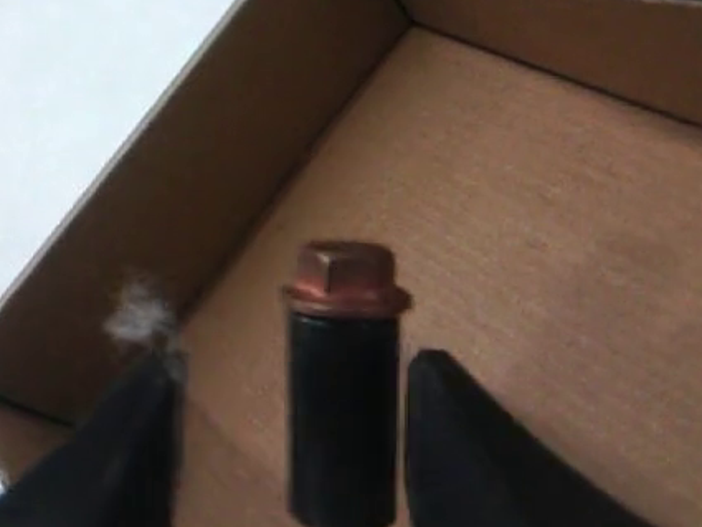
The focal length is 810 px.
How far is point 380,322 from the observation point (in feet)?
0.361

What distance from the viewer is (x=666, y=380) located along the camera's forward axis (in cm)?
16.4

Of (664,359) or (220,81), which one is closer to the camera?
(664,359)

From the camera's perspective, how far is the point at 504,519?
8.4cm

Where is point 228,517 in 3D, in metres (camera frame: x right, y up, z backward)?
(-0.029, -0.059, -0.195)

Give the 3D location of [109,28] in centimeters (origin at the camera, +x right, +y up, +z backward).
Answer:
(-9.3, 9.0, -30.2)

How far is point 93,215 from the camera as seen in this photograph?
0.192 m

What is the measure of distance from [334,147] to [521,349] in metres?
0.080

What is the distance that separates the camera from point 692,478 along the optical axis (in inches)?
6.12

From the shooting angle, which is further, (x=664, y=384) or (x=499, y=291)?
(x=499, y=291)

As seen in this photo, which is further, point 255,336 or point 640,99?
point 255,336

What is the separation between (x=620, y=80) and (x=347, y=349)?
0.361 ft

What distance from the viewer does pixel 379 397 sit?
0.112 m

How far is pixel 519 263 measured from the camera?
0.613 feet

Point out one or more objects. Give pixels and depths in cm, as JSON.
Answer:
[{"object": "cardboard box", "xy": [169, 164], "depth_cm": 19.9}]

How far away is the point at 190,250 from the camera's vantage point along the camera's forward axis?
217mm

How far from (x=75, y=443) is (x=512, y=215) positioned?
126 millimetres

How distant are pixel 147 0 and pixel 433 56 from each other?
0.433 ft
